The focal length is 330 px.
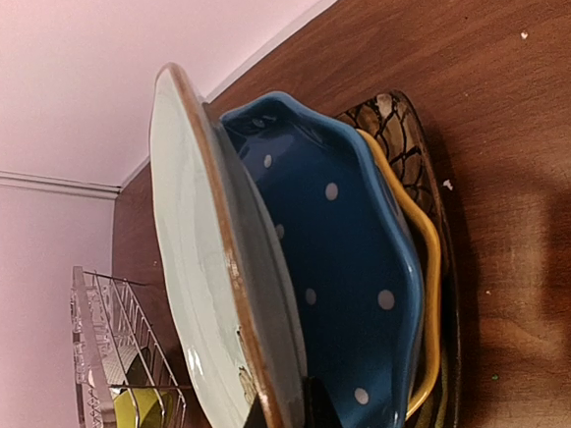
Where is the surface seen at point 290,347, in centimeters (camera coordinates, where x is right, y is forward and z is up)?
(0.1, 7.9, -3.3)

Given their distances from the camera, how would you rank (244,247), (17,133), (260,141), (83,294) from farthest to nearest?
1. (17,133)
2. (83,294)
3. (260,141)
4. (244,247)

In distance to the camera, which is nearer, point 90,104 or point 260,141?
point 260,141

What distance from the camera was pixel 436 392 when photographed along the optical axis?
0.371 feet

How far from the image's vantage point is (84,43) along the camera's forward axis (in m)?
0.278

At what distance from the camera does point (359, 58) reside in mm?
198

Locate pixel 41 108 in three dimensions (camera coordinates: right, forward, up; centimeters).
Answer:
(-36.0, 38.5, 15.6)

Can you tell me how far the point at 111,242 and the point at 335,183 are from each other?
80.7 cm

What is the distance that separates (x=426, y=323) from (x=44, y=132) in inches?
23.69

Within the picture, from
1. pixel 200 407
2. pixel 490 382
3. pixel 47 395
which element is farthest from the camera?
pixel 47 395

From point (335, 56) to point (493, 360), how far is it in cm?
20.8

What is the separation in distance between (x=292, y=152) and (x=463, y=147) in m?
0.082

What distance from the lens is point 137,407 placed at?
0.877 ft

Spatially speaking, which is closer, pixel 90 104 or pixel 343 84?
pixel 343 84

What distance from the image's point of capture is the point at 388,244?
0.359 feet

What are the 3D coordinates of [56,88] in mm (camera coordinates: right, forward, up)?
(-302, 347, 165)

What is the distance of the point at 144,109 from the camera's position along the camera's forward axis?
0.429m

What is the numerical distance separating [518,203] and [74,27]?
1.265 ft

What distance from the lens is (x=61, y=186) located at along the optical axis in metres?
0.704

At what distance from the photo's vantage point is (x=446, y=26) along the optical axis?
0.488 ft

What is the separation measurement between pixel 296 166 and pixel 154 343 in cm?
33.9

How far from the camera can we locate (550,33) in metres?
0.104

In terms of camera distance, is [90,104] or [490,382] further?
[90,104]
